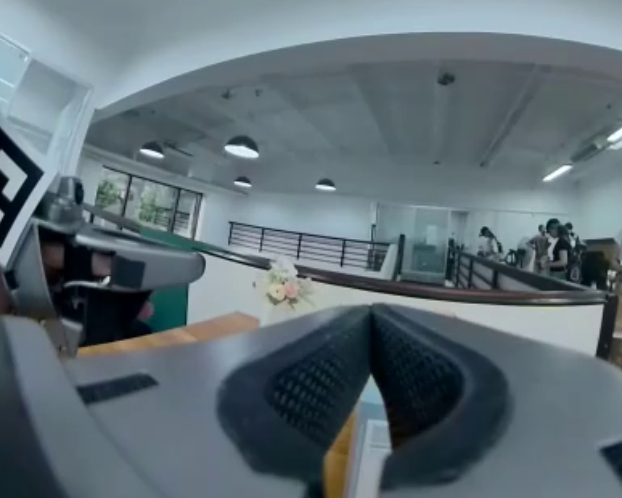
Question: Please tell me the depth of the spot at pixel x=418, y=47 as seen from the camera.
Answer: 32.8 in

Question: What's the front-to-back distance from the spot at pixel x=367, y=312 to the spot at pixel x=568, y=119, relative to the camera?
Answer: 76.7 in

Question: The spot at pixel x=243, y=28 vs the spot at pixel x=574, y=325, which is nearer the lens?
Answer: the spot at pixel x=574, y=325

